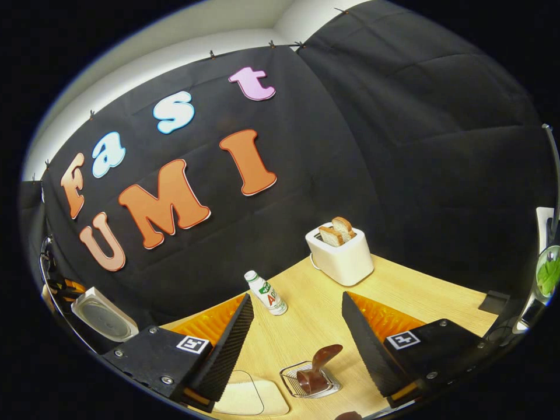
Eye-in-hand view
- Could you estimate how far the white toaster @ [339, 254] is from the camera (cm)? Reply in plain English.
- The white toaster @ [339, 254] sits 45.7 centimetres from the camera.
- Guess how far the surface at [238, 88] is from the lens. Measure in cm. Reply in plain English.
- The camera is separated from the surface at [238, 88] by 74.2 centimetres.
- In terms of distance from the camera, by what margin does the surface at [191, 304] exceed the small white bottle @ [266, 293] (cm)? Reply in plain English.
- The surface at [191, 304] is farther from the camera than the small white bottle @ [266, 293] by 29.7 centimetres.
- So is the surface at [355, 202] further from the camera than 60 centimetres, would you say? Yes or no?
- yes
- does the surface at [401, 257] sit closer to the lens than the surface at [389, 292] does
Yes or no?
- no
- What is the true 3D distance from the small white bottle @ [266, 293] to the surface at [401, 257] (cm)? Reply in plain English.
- The real-world distance between the small white bottle @ [266, 293] and the surface at [401, 257] is approximately 91.1 centimetres.
